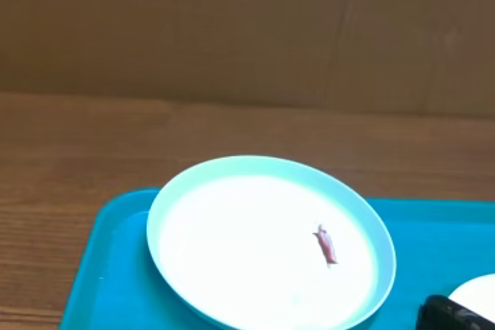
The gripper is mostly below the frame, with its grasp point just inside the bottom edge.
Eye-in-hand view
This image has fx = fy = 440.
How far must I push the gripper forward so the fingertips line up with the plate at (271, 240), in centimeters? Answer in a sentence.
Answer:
The approach depth from the fingertips to the plate at (271, 240) is about 21.8 cm.
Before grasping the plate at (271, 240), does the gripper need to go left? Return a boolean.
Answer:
False
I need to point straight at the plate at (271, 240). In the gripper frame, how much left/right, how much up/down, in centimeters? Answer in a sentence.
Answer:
Aligning the claw with the plate at (271, 240) in the tool frame takes 5.3 cm to the right and 14.1 cm down.
